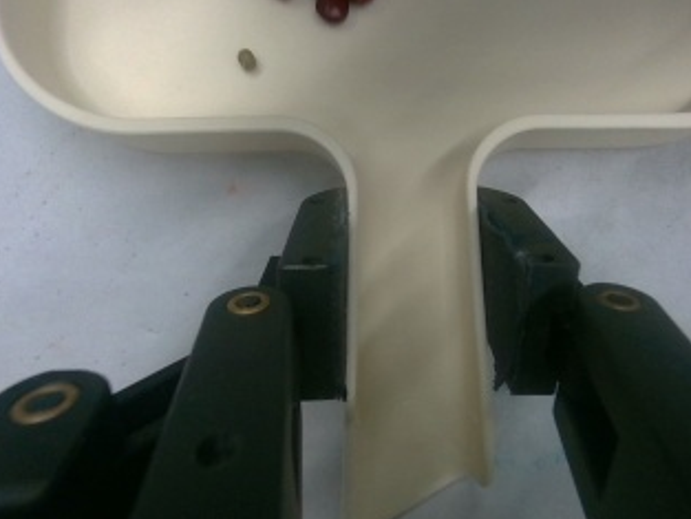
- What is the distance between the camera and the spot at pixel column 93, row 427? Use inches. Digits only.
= 1.8
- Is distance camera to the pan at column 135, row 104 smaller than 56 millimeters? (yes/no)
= No.
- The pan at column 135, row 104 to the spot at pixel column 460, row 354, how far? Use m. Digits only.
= 0.090
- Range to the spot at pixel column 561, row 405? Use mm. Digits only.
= 69
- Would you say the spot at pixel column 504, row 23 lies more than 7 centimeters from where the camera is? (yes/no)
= Yes.
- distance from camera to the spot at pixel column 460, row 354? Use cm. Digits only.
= 9.8
